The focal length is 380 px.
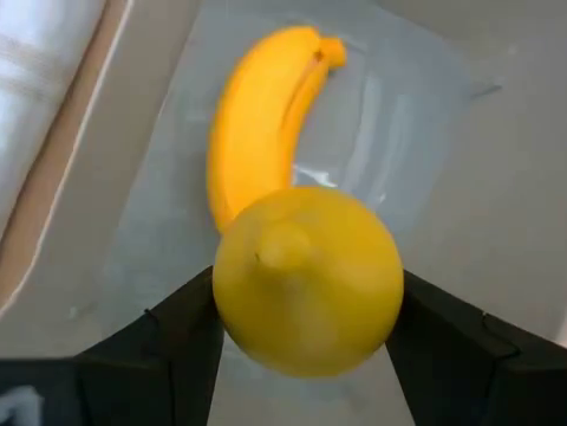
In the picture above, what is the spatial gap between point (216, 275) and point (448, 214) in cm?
12.9

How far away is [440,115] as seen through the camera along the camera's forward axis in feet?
0.57

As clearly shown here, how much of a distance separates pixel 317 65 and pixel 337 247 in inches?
3.50

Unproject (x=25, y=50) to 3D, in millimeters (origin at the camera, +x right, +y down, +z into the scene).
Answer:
(-91, -57, 129)

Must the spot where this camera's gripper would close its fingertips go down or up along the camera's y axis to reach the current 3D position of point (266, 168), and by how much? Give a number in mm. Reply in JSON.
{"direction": "up", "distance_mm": 34}

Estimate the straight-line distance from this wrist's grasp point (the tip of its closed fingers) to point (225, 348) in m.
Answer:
0.07

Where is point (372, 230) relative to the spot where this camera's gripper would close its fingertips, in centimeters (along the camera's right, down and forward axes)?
(1.5, -1.5, -2.5)

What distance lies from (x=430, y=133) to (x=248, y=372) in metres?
0.13

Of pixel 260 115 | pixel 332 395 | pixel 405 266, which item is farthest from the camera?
pixel 405 266

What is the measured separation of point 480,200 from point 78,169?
17.3cm

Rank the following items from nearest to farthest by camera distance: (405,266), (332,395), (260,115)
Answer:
(260,115)
(332,395)
(405,266)

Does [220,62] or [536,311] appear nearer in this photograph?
[220,62]

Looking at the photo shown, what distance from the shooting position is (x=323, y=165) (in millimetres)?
167

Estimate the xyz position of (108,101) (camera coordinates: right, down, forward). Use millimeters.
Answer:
(-67, -43, 141)

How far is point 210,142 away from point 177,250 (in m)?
0.05

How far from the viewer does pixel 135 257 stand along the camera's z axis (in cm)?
15.4

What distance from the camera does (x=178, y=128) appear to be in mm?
156

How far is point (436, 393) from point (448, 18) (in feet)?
0.53

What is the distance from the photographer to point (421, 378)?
0.08 meters

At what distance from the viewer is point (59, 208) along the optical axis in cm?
13.8

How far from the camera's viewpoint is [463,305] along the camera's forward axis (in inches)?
3.06

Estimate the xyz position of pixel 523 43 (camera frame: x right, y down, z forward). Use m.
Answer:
(0.109, -0.077, 0.178)

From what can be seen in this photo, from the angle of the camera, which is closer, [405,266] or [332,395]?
[332,395]

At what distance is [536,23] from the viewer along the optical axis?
17.9 centimetres

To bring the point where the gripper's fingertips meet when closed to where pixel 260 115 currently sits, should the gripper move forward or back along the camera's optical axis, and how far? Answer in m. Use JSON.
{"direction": "forward", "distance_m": 0.021}

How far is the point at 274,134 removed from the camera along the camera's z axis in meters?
0.13

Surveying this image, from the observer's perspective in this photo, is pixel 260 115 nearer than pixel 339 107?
Yes
